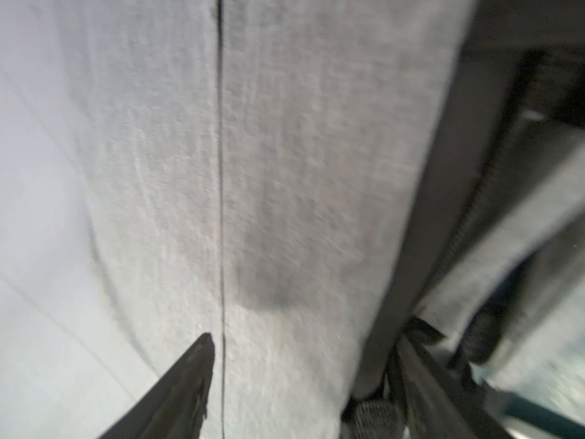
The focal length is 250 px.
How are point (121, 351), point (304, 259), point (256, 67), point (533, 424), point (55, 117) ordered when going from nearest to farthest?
point (256, 67), point (304, 259), point (533, 424), point (55, 117), point (121, 351)

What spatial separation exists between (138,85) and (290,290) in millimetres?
108

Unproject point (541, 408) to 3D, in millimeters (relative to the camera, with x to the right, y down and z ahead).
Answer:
(123, 87, 117)

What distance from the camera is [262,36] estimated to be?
0.07 metres

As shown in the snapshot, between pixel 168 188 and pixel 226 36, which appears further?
pixel 168 188

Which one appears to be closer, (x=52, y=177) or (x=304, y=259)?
(x=304, y=259)

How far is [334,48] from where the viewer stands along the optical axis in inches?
2.34

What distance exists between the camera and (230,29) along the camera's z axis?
0.07m

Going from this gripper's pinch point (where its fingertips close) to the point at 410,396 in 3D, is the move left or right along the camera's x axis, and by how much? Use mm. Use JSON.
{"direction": "right", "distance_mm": 36}

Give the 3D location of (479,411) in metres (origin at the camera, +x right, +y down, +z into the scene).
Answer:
(0.048, 0.045, 0.061)

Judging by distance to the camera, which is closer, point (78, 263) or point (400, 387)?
point (400, 387)

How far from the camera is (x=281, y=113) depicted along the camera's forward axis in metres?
0.07

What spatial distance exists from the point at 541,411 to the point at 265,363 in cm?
13.9

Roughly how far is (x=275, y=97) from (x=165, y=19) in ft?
0.18

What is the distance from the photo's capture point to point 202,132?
0.09 metres

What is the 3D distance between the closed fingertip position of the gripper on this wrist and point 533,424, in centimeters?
13.0

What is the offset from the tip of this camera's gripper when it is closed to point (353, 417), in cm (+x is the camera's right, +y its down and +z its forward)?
(1.9, 2.5, 0.1)

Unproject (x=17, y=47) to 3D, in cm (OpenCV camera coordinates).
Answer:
(-25.9, -15.2, 24.2)

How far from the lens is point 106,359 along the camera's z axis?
0.30 meters

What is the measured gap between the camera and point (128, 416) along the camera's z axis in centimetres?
6.4

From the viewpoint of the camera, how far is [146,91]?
4.27 inches

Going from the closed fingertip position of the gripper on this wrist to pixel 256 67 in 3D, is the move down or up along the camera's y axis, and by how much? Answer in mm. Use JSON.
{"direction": "up", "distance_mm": 90}

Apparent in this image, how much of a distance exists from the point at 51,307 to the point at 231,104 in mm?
319

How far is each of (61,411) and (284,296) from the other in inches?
13.30

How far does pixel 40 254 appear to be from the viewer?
0.26 meters

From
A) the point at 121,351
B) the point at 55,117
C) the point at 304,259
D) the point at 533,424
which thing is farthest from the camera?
the point at 121,351

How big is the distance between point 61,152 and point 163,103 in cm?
25.2
